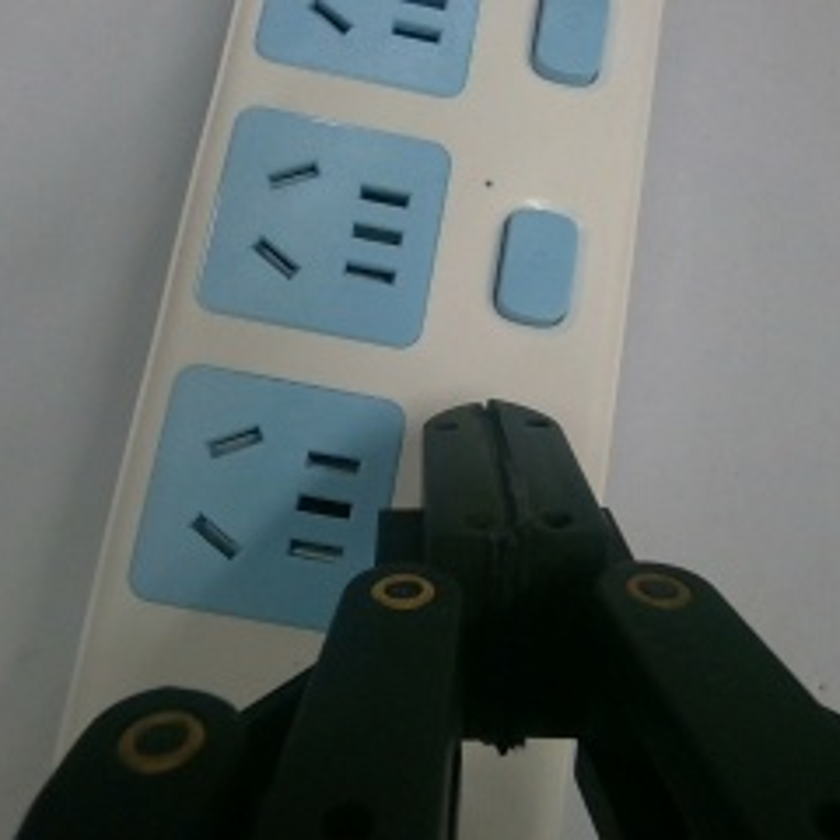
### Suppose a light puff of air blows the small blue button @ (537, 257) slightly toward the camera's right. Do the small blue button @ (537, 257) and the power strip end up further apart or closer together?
further apart

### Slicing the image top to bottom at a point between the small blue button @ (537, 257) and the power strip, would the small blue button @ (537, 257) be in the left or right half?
right

